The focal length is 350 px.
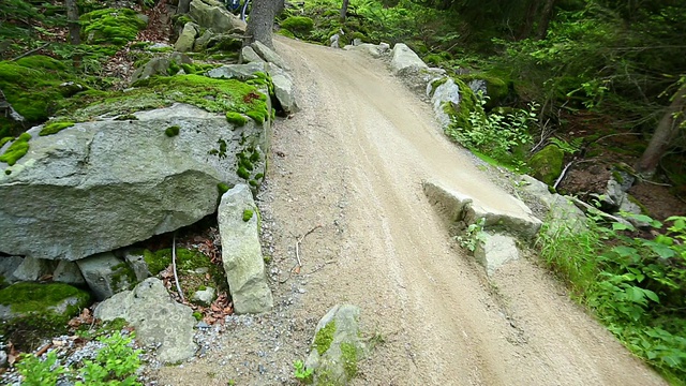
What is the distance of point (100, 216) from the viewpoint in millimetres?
4496

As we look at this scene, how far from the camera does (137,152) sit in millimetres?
4734

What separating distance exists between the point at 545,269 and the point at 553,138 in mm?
6438

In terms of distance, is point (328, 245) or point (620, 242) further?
point (620, 242)

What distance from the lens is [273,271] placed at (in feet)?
16.0

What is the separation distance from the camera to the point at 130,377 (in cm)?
346

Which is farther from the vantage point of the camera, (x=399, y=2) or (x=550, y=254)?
(x=399, y=2)

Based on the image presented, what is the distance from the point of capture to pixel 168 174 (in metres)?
4.83

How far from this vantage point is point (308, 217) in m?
5.77

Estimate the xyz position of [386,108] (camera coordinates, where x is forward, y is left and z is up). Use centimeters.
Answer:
(1002, -124, 241)

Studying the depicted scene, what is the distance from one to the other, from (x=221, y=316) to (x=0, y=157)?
319 cm

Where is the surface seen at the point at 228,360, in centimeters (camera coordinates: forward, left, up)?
(389, 127, -187)

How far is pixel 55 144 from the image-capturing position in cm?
435

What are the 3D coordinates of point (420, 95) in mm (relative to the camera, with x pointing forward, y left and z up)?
(11297, -2508, 3131)

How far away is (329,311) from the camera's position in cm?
426

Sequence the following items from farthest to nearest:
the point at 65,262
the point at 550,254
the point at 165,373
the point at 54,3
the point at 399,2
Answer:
the point at 399,2, the point at 54,3, the point at 550,254, the point at 65,262, the point at 165,373

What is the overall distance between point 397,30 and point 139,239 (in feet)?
50.2

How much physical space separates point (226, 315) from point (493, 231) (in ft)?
14.5

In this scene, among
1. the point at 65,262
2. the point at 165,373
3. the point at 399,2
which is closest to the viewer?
the point at 165,373

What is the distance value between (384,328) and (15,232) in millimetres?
4574

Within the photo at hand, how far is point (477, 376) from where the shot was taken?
4055 mm

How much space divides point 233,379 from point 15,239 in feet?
10.3

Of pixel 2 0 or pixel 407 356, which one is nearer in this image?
pixel 407 356
